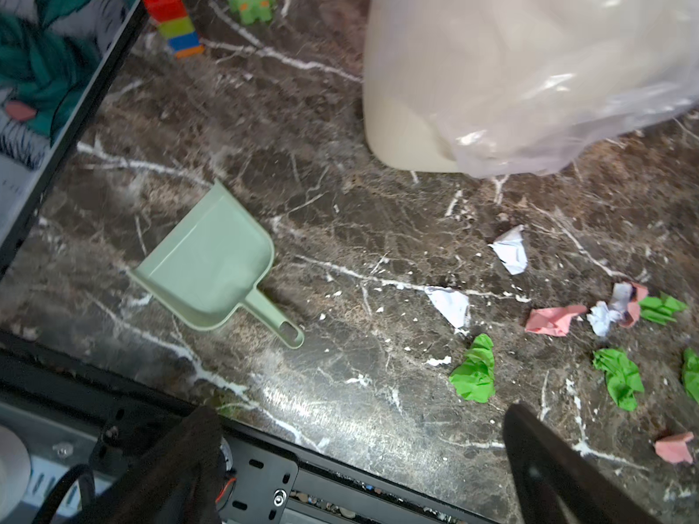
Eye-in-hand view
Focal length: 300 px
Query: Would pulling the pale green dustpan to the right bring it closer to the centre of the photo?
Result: Yes.
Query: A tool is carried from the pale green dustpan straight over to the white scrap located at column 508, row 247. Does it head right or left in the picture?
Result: Right.
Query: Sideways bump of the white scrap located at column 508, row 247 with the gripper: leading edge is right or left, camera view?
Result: Right.
